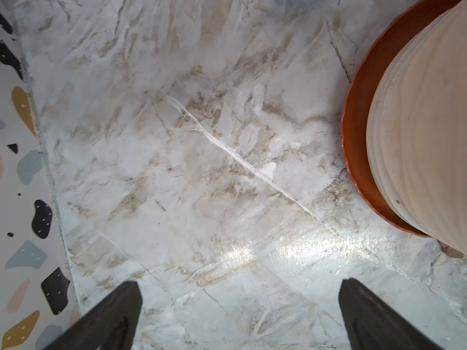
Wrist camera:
Q1. What's the left-right, up-down, front-back correction to get the jaws on the terracotta saucer at pixel x=432, y=5, in centimeters? A rough figure will do.
A1. Right 18 cm / up 13 cm / forward 18 cm

